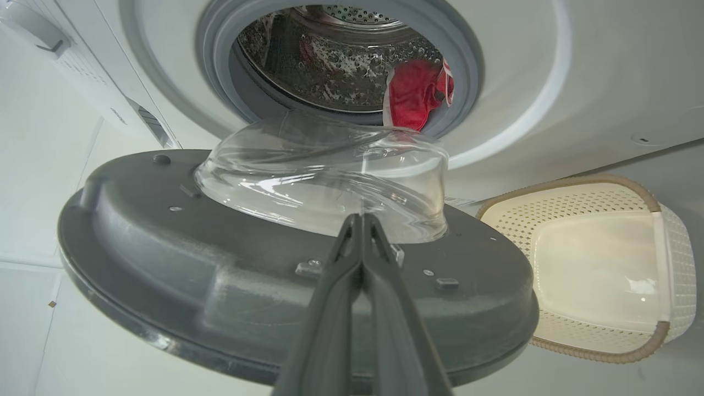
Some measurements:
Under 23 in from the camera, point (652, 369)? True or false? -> True.
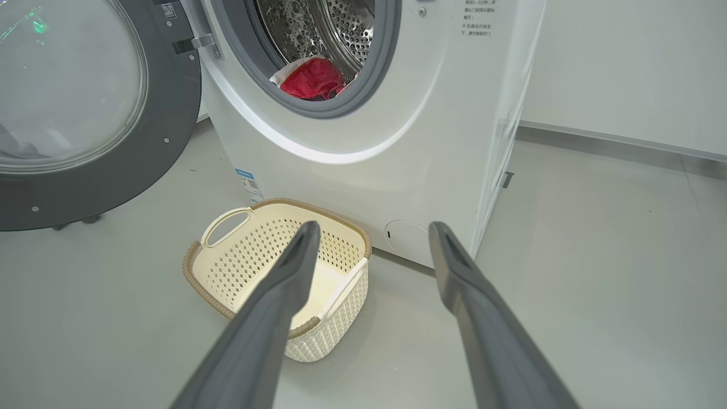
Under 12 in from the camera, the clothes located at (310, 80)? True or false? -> False.
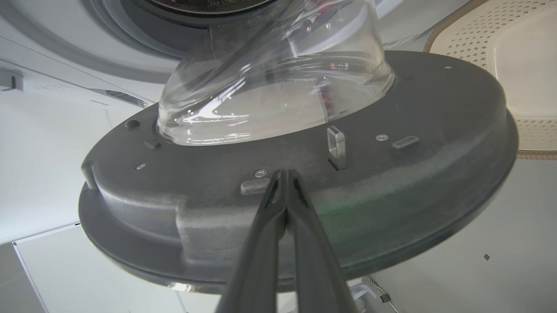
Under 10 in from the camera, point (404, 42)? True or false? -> False.
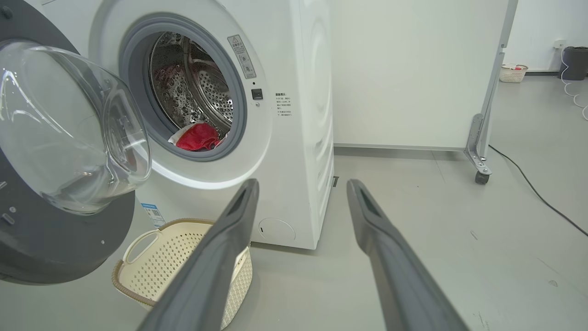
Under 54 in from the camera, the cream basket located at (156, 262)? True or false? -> True.
